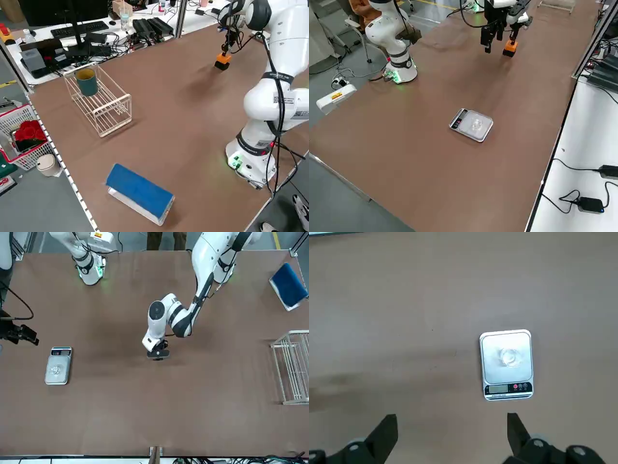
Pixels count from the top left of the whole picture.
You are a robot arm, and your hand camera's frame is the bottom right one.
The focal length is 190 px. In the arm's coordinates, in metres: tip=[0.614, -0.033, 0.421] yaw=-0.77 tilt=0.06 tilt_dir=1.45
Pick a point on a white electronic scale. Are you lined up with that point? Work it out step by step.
White electronic scale: at (506, 364)
Spot straight below the gripper: (466, 357)
Offset right in the image ≈ 0.114 m
Offset up in the image ≈ -0.018 m
Image right, in the arm's axes = (cos(yaw), sin(yaw)) = (cos(-0.77), sin(-0.77)) = (0.718, -0.696)
Image up, in the arm's axes = (-sin(yaw), cos(yaw)) = (0.696, 0.718)
Move = offset right × image right + offset up × image up = 0.114 × (0.718, -0.696) + (-0.018) × (0.696, 0.718) = (0.069, -0.092) m
New position = tip + move = (0.614, -0.033) + (0.069, -0.092) = (0.683, -0.125) m
Distance to move = √(0.069² + (-0.092)²) = 0.115 m
Lined up (within 0.02 m)? 0.115 ≥ 0.02, so no
